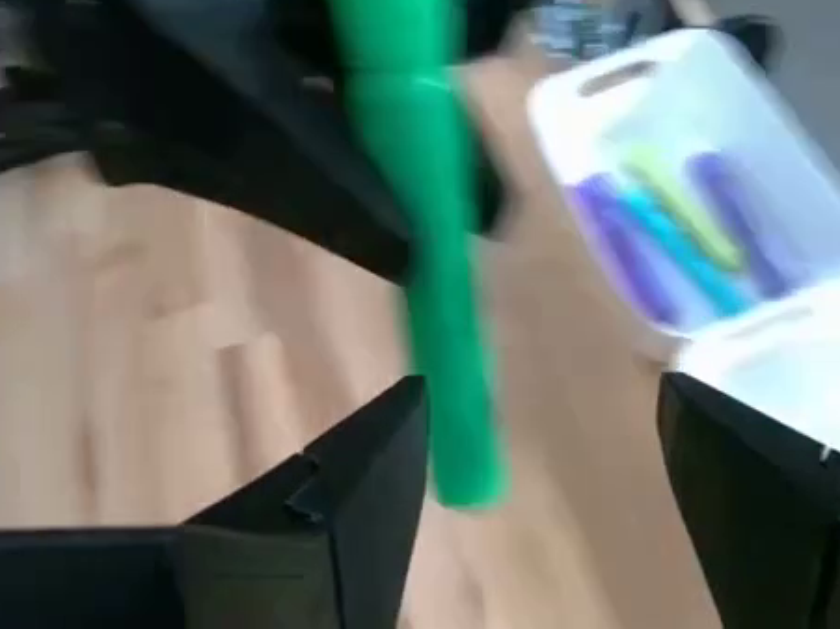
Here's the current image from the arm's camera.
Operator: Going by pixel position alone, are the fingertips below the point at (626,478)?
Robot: No
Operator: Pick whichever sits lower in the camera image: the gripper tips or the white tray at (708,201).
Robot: The gripper tips
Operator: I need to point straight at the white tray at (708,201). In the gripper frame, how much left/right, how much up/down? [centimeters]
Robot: 14.3 centimetres to the right, 3.2 centimetres down
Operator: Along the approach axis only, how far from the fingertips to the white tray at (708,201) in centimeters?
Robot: About 32.9 centimetres
